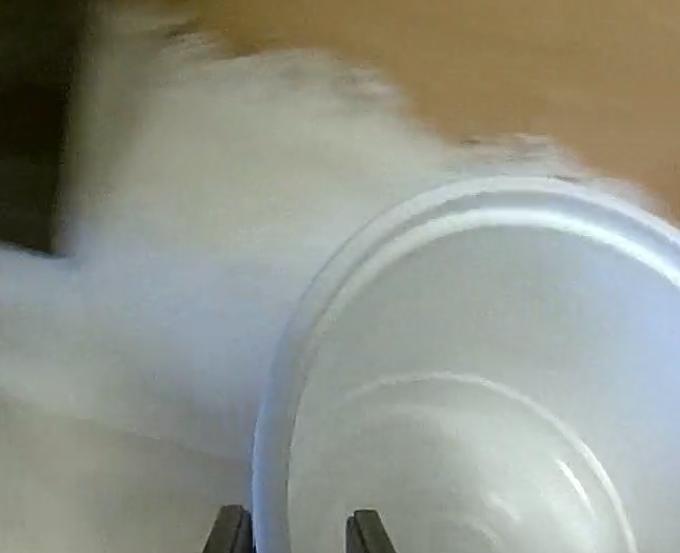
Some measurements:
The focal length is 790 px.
Question: In this image, is point (477, 369) over 39 centimetres away from the camera? (Y/N)
Answer: N

Question: Let me know the depth of point (268, 39). [cm]
Answer: 36.9 centimetres

Question: how far away is point (240, 323) from the camera in this shot
[cm]
Answer: 35.4 centimetres

Question: distance from camera to point (639, 285)? [cm]
Answer: 16.9 centimetres

Question: Point (188, 22) — depth? [cm]
Answer: 35.7 centimetres

